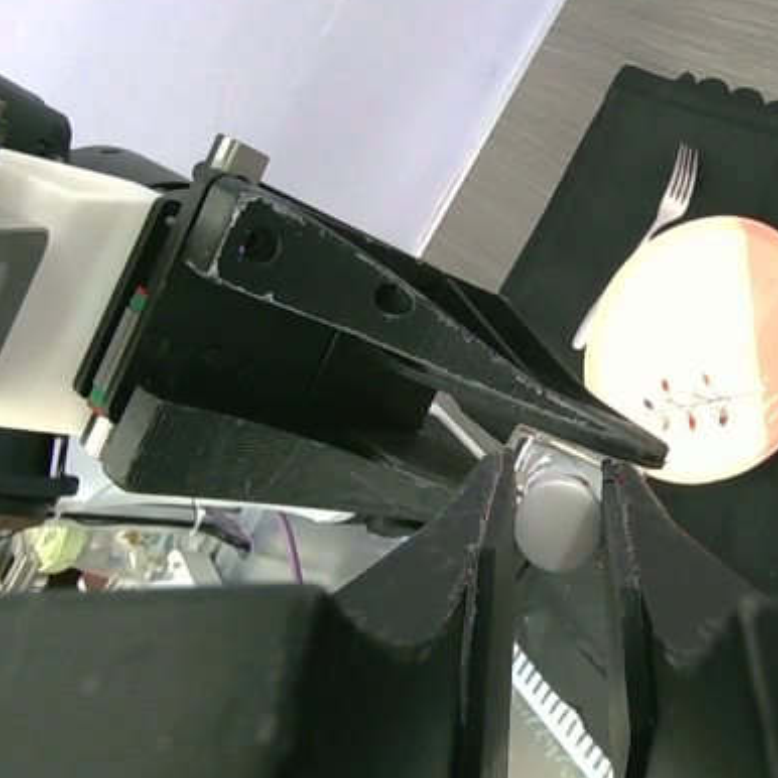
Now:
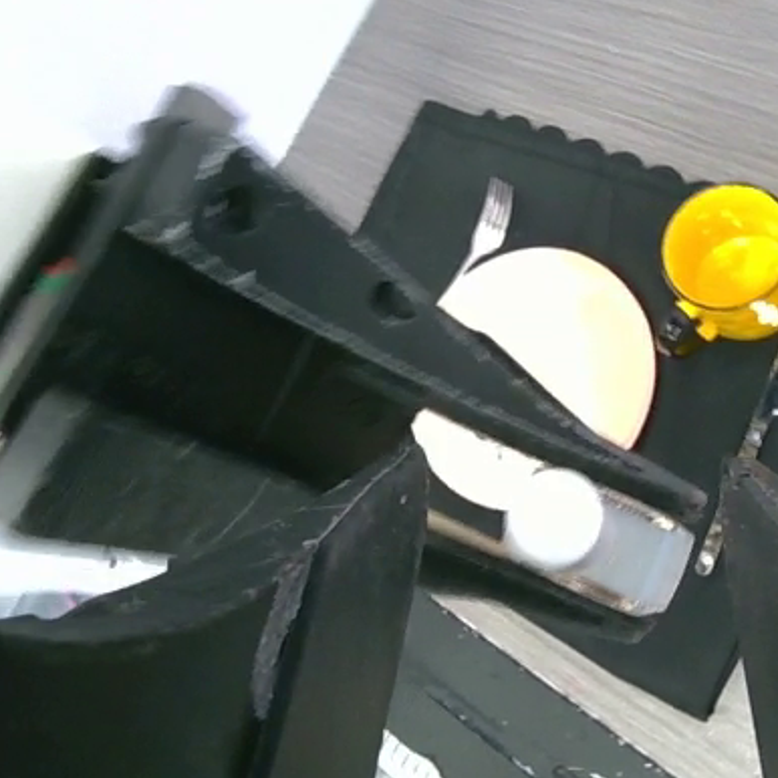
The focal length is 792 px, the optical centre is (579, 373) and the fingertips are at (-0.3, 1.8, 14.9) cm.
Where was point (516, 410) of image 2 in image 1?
[495, 381]
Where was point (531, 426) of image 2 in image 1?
[508, 394]
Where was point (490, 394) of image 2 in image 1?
[474, 368]
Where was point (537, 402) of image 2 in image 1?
[516, 374]
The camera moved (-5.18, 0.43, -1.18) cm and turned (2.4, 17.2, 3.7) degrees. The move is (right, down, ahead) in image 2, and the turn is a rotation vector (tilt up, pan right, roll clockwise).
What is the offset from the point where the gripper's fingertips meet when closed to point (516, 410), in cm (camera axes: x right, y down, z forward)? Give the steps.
Same point in image 1: (495, 381)
Lens distortion: small
Without the rotation = (495, 381) rotated by (-2.4, -17.2, -3.7) degrees = (240, 431)
Shift in x = 240 - 516 = -276 px
Pixels from centre = 240 - 579 = -339 px
Depth = (focal length × move right - pixels from centre × move ahead) / shift = (792 × (-5.18) - (-339) × (-1.18)) / (-276) = (-4102.56 - 400.02) / (-276) = -4502.58 / (-276) = 16.3 cm
Right of the camera = (x - centre x) × depth / focal length = (516 - 579) × 16.3 / 792 = -1.3 cm
Down from the camera = (y - centre y) × depth / focal length = (410 - 373) × 16.3 / 792 = 0.8 cm
From the fingertips = (right, down, depth) - fingertips = (-1.3, 0.8, 16.3) - (-0.3, 1.8, 14.9) = (-1.0, -1.0, 1.4) cm
Is that point where the fingertips would close? no
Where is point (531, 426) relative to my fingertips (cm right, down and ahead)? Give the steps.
Same point in image 1: (508, 394)
Lens distortion: small
Without the rotation = (508, 394) rotated by (-2.4, -17.2, -3.7) degrees = (256, 443)
Shift in x = 256 - 531 = -275 px
Pixels from centre = 256 - 579 = -323 px
Depth = (focal length × move right - pixels from centre × move ahead) / shift = (792 × (-5.18) - (-323) × (-1.18)) / (-275) = (-4102.56 - 381.14) / (-275) = -4483.7 / (-275) = 16.3 cm
Right of the camera = (x - centre x) × depth / focal length = (531 - 579) × 16.3 / 792 = -1.0 cm
Down from the camera = (y - centre y) × depth / focal length = (426 - 373) × 16.3 / 792 = 1.1 cm
From the fingertips = (right, down, depth) - fingertips = (-1.0, 1.1, 16.3) - (-0.3, 1.8, 14.9) = (-0.7, -0.7, 1.4) cm
Is that point where the fingertips would close? maybe
